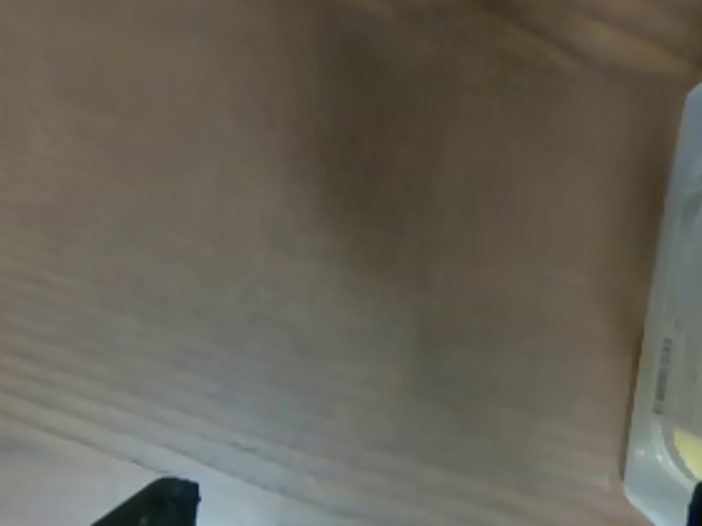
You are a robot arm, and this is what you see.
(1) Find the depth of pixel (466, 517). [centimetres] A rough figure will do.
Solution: 30
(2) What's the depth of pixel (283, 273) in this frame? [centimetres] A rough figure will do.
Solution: 30
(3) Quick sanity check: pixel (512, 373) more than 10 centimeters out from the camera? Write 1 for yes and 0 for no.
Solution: 1
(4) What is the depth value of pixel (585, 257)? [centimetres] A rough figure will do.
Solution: 30
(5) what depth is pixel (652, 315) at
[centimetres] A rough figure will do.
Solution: 29
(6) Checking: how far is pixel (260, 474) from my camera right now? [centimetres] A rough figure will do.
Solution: 29
